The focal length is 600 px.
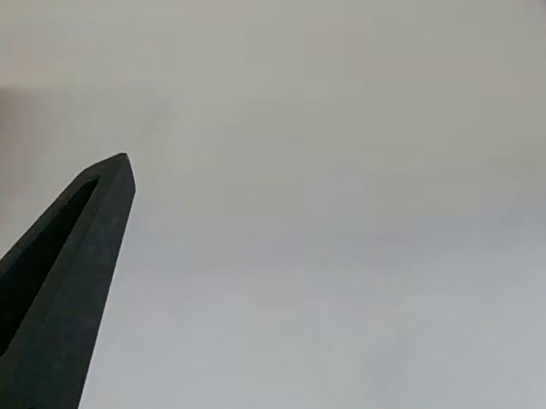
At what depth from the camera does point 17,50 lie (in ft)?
1.89

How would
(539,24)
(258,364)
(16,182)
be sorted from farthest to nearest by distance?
1. (539,24)
2. (16,182)
3. (258,364)

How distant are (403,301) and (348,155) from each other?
0.13 meters

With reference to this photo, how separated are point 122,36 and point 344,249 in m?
0.33

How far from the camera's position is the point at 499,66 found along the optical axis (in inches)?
20.33

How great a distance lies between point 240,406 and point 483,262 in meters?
0.17

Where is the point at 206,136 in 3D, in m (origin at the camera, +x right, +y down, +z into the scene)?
(-0.051, -0.053, 0.467)

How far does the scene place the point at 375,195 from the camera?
16.29 inches

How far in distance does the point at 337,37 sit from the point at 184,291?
30.2cm

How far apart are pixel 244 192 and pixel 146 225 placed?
70 millimetres

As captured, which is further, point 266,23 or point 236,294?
point 266,23

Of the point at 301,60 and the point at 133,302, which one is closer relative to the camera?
the point at 133,302

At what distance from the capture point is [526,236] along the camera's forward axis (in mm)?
380

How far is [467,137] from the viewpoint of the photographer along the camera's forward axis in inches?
17.80

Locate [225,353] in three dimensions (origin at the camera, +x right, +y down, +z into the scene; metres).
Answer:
(-0.026, 0.083, 0.337)

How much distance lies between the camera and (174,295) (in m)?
0.37

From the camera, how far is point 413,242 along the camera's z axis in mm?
384

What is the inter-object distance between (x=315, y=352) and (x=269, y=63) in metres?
0.29

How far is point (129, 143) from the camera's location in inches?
18.38

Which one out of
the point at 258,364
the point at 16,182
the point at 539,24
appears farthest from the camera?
the point at 539,24

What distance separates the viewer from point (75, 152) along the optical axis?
463mm

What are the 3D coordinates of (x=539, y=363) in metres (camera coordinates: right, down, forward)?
(0.144, 0.086, 0.317)

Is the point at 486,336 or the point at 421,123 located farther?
the point at 421,123
